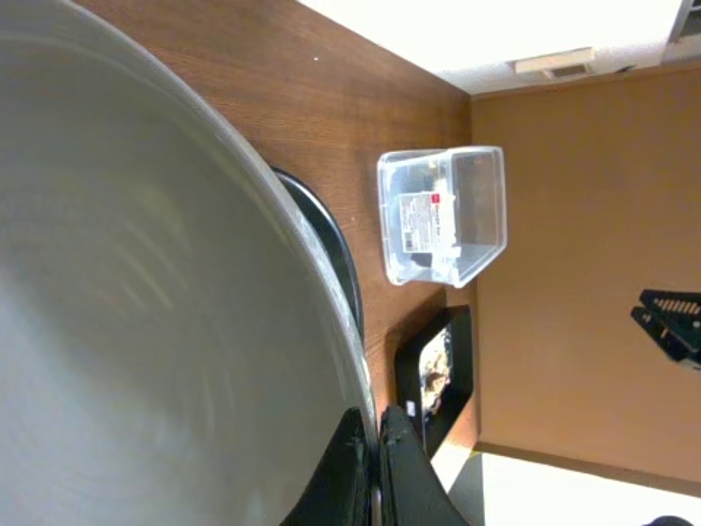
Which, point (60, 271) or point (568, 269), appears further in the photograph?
point (568, 269)

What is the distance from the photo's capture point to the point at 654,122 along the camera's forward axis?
0.869 meters

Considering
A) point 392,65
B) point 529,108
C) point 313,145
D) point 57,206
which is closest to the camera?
point 57,206

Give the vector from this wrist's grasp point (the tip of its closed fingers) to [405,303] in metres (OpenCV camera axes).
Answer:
(0.080, 0.028, 0.632)

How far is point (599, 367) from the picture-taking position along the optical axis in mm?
983

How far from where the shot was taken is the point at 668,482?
941 millimetres

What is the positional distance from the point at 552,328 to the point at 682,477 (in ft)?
1.288

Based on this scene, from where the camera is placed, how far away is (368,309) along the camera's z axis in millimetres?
628

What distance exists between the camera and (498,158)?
83.4cm

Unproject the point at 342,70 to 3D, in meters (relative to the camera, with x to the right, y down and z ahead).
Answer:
(-0.009, -0.230, 0.569)

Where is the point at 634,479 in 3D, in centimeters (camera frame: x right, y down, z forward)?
(61.1, 46.7, 97.5)

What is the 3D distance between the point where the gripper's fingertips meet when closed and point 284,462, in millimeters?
31

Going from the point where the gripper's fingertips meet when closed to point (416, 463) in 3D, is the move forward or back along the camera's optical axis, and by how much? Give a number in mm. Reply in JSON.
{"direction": "back", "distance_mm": 27}

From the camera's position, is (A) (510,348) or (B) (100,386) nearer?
(B) (100,386)

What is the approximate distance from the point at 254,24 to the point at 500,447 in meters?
1.061

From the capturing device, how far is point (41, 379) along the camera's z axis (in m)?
0.123

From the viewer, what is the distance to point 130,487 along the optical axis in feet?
0.411

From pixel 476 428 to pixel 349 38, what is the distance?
0.886 m

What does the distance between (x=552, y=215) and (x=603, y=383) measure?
0.377 m

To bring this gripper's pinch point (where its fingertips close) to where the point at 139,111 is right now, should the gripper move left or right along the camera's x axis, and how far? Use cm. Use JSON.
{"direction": "left", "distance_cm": 4.7}

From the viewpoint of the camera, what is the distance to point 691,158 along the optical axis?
33.25 inches

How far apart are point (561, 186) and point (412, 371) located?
1.829 ft

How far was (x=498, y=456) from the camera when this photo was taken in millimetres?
1120

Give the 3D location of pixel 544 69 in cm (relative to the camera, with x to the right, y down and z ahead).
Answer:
(32.3, -32.3, 77.0)

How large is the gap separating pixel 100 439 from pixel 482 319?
3.445 ft

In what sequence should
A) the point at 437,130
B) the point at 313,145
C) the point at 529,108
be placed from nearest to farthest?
the point at 313,145 → the point at 437,130 → the point at 529,108

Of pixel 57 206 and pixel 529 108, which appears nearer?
pixel 57 206
